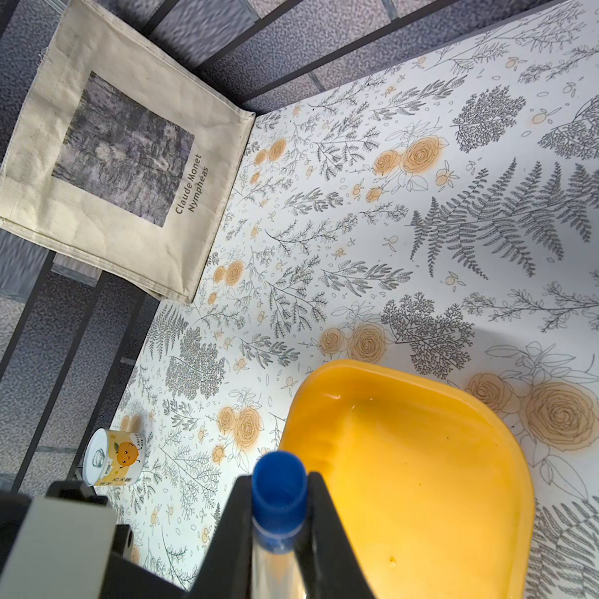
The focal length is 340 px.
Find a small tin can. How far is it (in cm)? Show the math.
Pixel: (114, 459)
Endpoints: (83, 457), (143, 457)
Span in pixels = 143 - 83 = 60 px
True span ~ 9.2 cm
Depth = focal length * true span / span in pixels = 340 * 9.2 / 60 = 52.1 cm
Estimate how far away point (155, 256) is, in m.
0.558
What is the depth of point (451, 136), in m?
0.333
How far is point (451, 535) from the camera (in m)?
0.229
